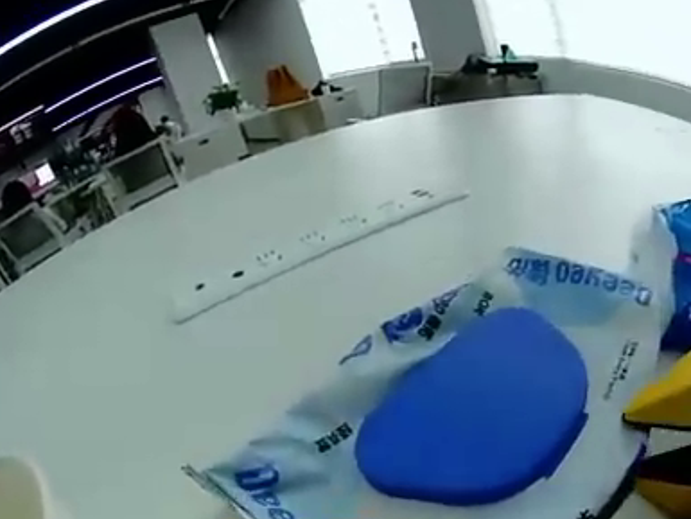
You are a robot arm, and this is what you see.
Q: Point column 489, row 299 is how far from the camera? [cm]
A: Point column 489, row 299 sits about 19.1 cm away.
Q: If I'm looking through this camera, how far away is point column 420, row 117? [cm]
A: It's 88.9 cm away.
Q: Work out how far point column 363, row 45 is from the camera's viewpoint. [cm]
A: Its depth is about 354.2 cm.
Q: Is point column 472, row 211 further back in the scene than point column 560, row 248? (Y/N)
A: Y.
